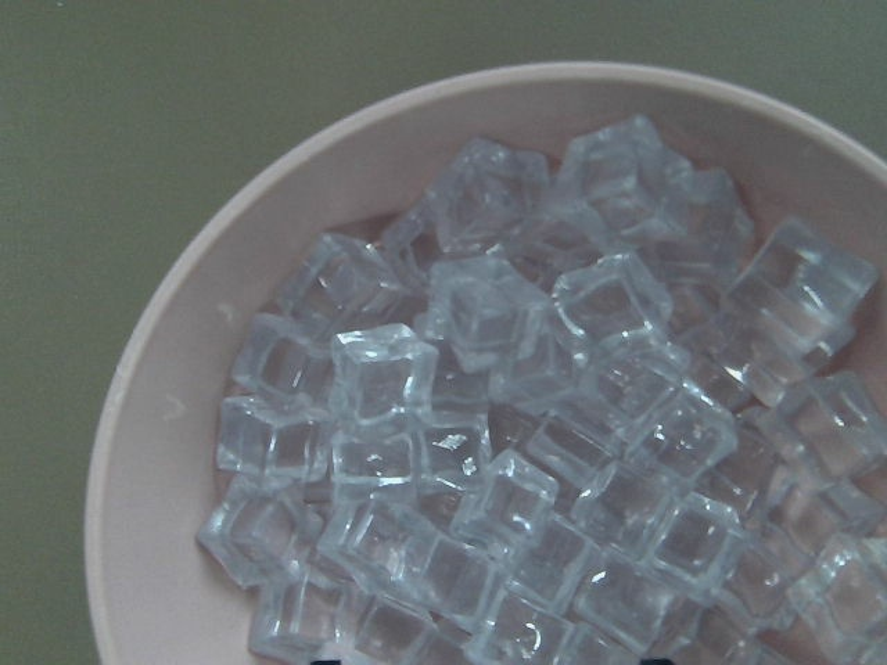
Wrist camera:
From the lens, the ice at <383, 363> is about 0.176 meters away.
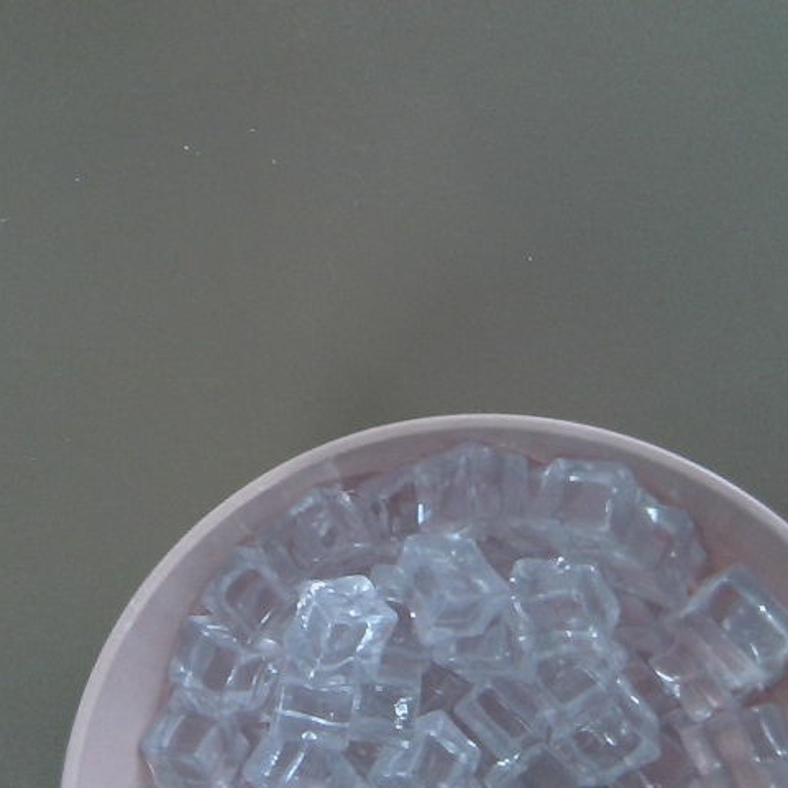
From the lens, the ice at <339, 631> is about 0.219 meters away.
